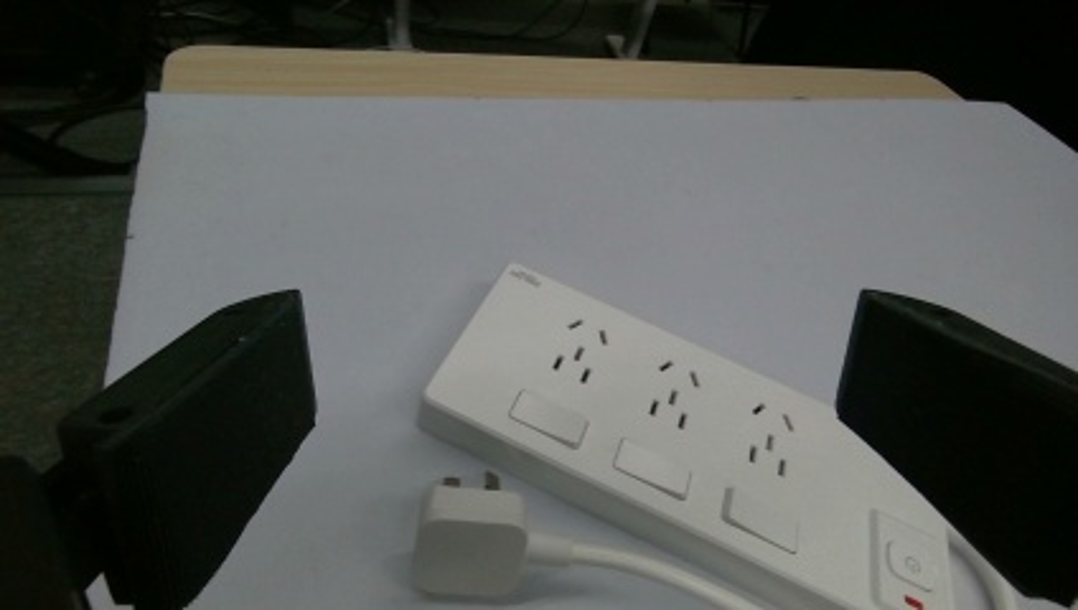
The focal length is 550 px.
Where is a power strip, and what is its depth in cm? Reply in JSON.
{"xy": [692, 440], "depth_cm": 22.5}
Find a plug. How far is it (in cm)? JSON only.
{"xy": [469, 542], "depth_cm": 17.9}
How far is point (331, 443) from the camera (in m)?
0.220
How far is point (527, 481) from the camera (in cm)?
22.4
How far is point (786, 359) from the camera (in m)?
0.293
